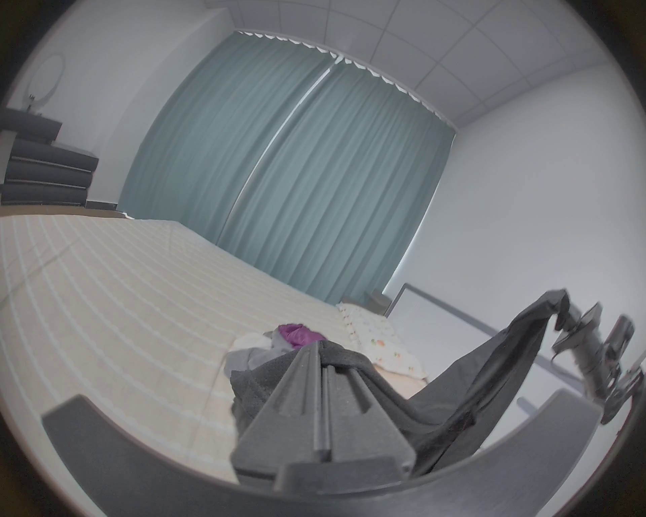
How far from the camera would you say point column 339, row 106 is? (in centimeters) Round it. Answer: 143
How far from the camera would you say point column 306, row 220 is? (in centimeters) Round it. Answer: 157
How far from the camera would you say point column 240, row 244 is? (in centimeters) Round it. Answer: 154
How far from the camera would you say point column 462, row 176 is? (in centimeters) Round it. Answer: 128
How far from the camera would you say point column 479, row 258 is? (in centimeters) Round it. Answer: 85
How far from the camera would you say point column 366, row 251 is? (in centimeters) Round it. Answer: 169
